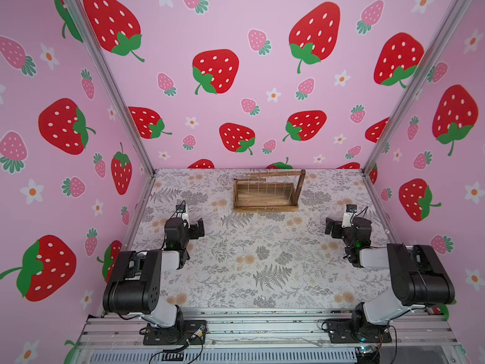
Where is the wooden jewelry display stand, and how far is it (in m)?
(260, 192), 1.154 m
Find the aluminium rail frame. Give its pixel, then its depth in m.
(116, 338), 0.753 m
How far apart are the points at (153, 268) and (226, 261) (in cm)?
46.4
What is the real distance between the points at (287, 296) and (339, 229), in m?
0.322
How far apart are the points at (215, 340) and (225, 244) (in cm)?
34.6
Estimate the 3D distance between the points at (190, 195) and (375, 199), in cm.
94.7
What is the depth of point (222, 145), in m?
1.157
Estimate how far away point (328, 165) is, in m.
1.263
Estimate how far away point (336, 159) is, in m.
1.233
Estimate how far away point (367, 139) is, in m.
1.139
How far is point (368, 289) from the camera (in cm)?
84.9
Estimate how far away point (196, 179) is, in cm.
120.4
